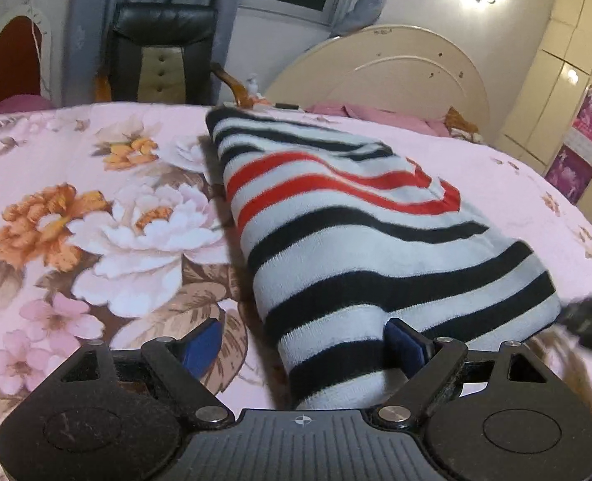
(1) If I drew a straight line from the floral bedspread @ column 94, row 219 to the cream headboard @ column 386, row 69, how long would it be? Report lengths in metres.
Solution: 1.777 meters
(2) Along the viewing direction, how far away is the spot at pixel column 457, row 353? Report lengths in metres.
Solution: 0.084 meters
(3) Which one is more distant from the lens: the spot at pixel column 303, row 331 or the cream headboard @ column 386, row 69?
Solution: the cream headboard @ column 386, row 69
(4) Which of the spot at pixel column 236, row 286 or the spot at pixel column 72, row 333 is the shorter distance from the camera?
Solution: the spot at pixel column 72, row 333
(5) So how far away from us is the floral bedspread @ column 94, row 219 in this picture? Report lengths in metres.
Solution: 0.195 meters
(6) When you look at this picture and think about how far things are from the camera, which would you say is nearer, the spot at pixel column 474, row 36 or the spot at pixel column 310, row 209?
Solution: the spot at pixel column 310, row 209
